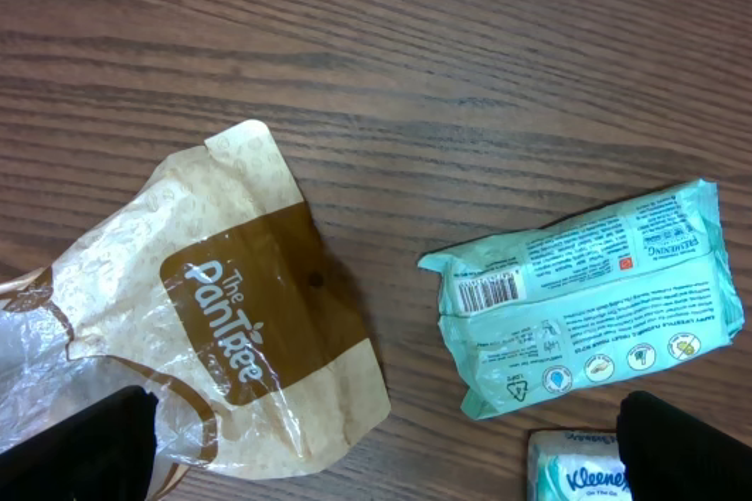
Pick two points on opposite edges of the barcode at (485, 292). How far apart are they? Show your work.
Real size ≈ 2.7 cm
Endpoints: (461, 298), (523, 285)
Size in the image = √((523 - 461)² + (298 - 285)²) = 63 px
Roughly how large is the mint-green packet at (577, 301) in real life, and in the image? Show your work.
Real size ≈ 12.2 cm
Endpoints: (445, 338), (727, 261)
Size in the image = √((727 - 445)² + (338 - 261)²) = 292 px
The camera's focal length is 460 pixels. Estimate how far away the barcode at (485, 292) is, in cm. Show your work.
Distance = focal length × real size / size in the image = 460 × 2.7 / 63 = 19.7 cm
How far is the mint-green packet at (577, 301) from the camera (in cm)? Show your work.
Distance = focal length × real size / size in the image = 460 × 12.2 / 292 = 19.2 cm
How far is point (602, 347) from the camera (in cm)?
19.7
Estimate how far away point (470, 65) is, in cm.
20.3
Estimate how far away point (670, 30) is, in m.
0.20
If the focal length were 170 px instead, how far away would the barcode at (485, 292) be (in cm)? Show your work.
Distance = focal length × real size / size in the image = 170 × 2.7 / 63 = 7.3 cm
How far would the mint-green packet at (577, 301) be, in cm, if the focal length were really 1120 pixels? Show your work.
Distance = focal length × real size / size in the image = 1120 × 12.2 / 292 = 46.8 cm
